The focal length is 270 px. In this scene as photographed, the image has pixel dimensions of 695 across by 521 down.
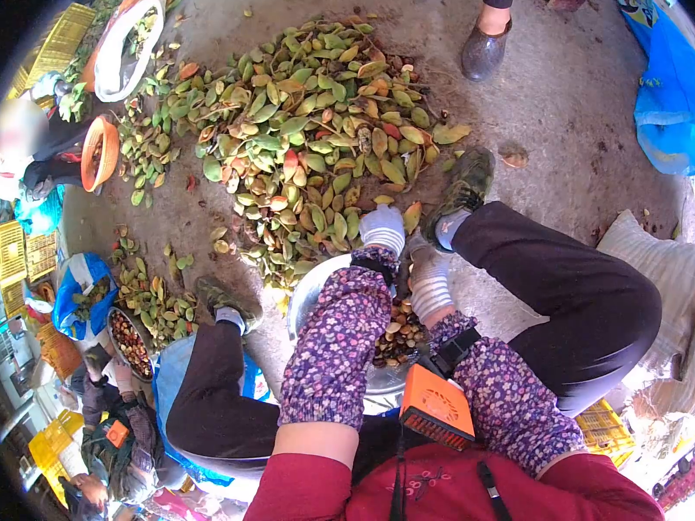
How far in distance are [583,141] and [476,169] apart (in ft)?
1.19

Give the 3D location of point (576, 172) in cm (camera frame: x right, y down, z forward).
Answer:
(57.0, -23.8, 46.3)

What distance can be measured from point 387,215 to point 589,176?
0.56 m

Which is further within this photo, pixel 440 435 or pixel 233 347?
pixel 233 347

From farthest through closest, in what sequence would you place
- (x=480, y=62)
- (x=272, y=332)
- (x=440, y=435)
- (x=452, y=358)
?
(x=272, y=332) → (x=480, y=62) → (x=452, y=358) → (x=440, y=435)

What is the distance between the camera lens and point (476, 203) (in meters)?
0.46

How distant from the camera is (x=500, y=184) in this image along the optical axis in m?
0.52

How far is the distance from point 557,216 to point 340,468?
0.69 m

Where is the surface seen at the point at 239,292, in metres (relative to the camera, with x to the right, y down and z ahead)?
(-0.311, 0.089, 0.718)

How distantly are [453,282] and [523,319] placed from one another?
0.23 m

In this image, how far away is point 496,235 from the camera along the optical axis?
1.245 feet

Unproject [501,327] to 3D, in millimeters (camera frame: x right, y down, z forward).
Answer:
(396, 172, 595)

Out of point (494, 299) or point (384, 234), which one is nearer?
point (384, 234)

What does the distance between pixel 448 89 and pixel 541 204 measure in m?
0.35

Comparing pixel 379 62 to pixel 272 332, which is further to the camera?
pixel 272 332

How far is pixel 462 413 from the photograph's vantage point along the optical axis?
247 mm

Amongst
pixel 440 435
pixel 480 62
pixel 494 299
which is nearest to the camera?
pixel 440 435

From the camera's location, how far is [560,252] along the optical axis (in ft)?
0.89

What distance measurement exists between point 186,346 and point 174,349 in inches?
1.68

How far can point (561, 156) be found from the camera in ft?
1.52

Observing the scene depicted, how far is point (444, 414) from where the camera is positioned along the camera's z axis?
9.33 inches

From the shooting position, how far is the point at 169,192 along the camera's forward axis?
70.2cm

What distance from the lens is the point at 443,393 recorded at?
0.903 feet
